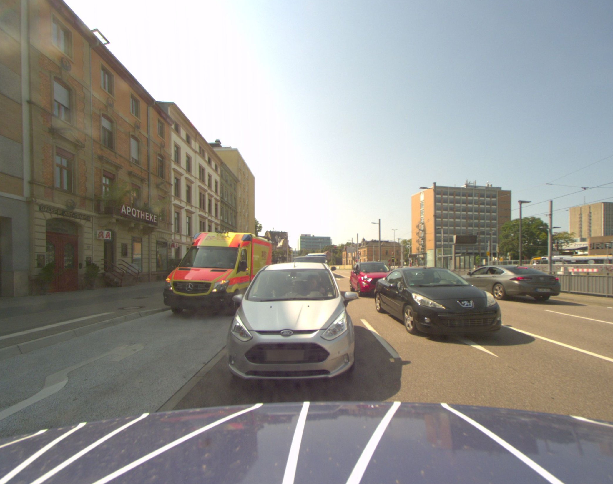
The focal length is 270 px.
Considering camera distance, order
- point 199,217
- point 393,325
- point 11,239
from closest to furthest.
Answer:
point 393,325, point 11,239, point 199,217

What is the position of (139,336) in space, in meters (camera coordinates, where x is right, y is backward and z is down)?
(-3.78, -5.88, 2.13)

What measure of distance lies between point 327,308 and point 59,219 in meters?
17.0

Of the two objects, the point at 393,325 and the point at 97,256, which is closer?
the point at 393,325

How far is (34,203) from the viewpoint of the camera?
1294 cm

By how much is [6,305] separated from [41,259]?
128 inches

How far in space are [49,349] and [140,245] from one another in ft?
61.1

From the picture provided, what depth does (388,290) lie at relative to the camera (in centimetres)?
699

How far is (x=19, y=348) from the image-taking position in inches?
180

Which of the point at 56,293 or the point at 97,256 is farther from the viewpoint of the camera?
the point at 97,256

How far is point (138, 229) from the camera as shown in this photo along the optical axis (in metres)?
19.7

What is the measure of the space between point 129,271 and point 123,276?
215cm

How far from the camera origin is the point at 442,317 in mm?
4870

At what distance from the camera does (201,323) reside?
730cm

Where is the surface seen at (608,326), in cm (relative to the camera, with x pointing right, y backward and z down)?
(781, -671, 218)

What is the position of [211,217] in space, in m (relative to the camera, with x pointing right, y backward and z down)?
(-12.74, -36.43, -3.15)

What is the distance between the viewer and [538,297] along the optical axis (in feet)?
29.4

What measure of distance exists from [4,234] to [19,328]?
9.22 m

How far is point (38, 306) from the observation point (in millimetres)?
10146

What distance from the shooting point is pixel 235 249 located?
881cm

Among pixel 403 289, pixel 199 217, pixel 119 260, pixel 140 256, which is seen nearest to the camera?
pixel 403 289

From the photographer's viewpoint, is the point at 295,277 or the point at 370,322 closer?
the point at 295,277

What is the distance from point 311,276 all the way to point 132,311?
24.2 ft
